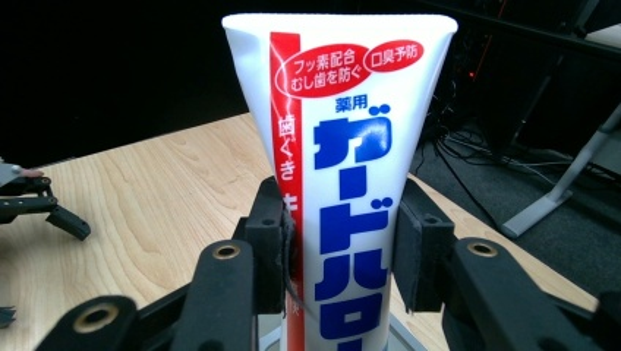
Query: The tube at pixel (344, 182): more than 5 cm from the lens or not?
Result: Yes.
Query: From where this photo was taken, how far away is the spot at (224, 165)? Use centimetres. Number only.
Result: 45.4
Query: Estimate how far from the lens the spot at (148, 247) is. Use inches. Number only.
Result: 13.3
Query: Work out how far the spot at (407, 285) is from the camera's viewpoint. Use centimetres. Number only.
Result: 7.9
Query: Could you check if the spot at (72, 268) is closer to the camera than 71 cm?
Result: Yes.
